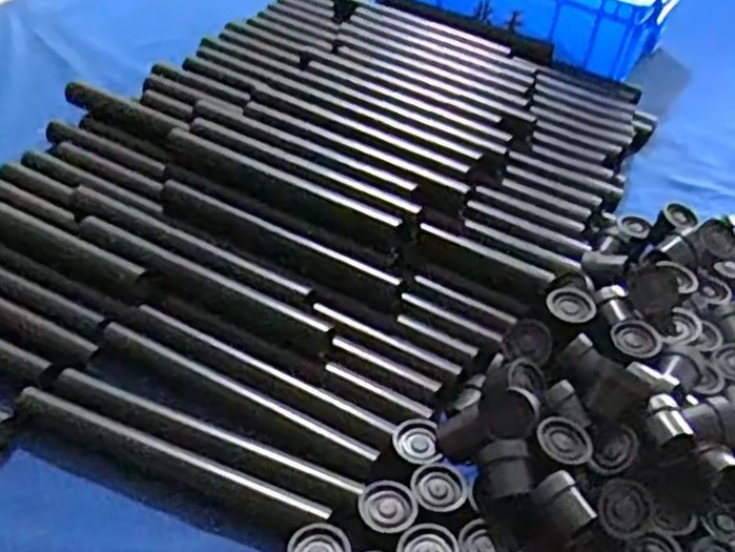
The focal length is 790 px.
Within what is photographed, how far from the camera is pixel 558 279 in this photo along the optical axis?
61.1 cm

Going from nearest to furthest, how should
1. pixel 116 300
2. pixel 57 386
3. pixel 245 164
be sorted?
1. pixel 57 386
2. pixel 116 300
3. pixel 245 164

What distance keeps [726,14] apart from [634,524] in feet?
2.937

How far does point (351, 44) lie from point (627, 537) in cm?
57.9

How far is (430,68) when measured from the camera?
0.823 m

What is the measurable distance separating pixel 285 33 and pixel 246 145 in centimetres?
25.3

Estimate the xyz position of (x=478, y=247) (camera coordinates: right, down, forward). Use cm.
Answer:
(9.1, -2.2, 63.9)

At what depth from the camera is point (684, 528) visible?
18.32 inches

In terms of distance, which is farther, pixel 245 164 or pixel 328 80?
pixel 328 80

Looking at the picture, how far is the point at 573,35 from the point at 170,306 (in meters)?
0.558

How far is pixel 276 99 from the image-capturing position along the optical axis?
28.72 inches

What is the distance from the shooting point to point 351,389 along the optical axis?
53.9cm

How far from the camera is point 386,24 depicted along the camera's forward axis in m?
0.877

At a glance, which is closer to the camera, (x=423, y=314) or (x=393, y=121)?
(x=423, y=314)

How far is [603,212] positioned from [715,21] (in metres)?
0.535

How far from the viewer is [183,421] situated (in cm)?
50.5

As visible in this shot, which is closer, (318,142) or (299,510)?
(299,510)

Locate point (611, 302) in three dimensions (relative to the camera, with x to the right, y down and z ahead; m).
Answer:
(0.180, 0.020, 0.575)

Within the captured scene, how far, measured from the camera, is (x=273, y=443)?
0.509 m

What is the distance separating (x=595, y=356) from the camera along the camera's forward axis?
1.707 ft

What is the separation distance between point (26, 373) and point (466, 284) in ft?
1.071

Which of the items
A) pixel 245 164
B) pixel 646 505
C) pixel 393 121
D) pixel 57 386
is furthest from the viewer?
pixel 393 121

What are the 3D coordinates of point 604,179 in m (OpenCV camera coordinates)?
(0.216, -0.087, 0.722)
